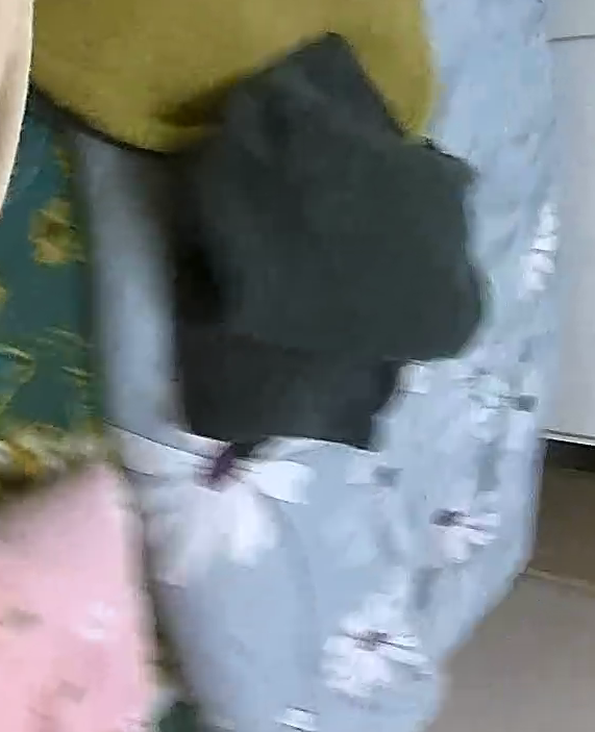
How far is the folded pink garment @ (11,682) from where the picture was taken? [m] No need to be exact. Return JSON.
{"result_m": 0.34}
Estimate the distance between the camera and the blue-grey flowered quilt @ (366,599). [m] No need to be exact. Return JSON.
{"result_m": 0.73}
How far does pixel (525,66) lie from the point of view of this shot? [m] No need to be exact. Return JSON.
{"result_m": 1.03}
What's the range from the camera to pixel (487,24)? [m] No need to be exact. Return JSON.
{"result_m": 0.85}
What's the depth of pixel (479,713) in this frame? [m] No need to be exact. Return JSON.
{"result_m": 2.03}
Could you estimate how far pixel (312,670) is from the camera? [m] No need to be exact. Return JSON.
{"result_m": 0.65}
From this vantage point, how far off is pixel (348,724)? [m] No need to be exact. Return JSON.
{"result_m": 0.71}
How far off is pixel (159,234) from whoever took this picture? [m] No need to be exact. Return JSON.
{"result_m": 0.41}
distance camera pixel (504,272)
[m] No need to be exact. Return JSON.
{"result_m": 0.98}
